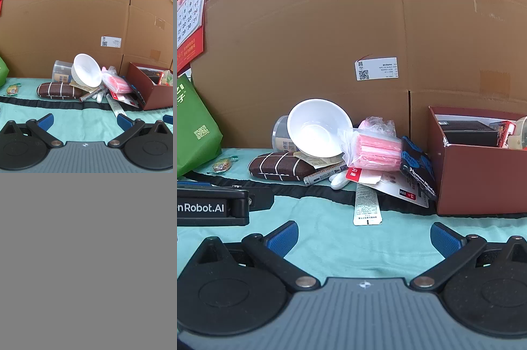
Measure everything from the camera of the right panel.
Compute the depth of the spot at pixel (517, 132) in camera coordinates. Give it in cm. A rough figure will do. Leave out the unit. 22
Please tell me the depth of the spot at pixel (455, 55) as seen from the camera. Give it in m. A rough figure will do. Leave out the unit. 0.26
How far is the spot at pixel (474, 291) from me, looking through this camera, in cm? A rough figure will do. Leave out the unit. 5
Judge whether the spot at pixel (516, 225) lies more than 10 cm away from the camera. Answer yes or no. Yes
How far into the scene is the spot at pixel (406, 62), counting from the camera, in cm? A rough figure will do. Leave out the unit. 30
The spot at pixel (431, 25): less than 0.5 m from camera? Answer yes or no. Yes
